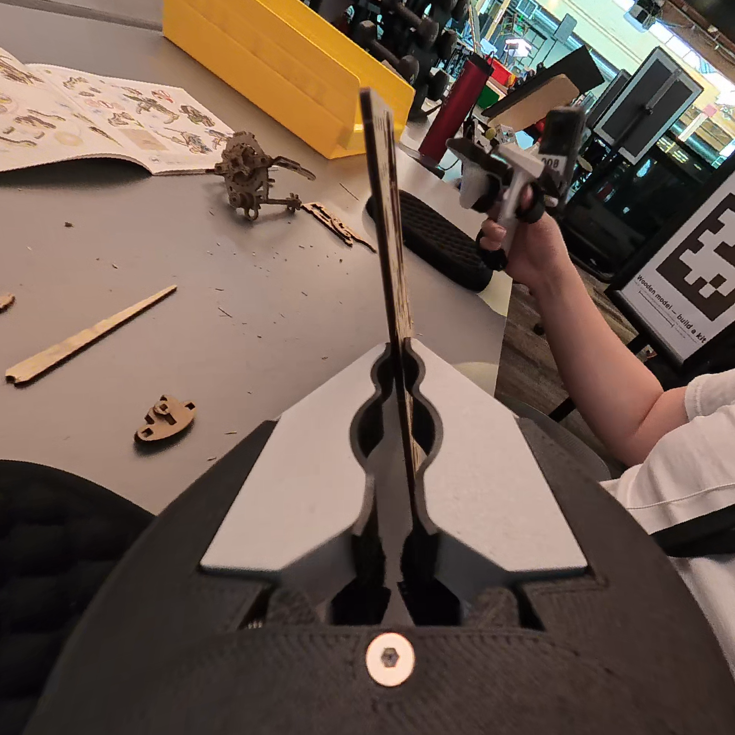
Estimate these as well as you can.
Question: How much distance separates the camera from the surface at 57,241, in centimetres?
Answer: 25 centimetres

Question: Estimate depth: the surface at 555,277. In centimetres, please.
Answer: 45 centimetres

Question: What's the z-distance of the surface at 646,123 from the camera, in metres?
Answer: 1.56 metres

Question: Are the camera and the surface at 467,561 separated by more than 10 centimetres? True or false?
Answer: False

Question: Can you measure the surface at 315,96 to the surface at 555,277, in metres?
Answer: 0.37 metres

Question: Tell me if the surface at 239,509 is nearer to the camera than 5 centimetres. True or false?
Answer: False

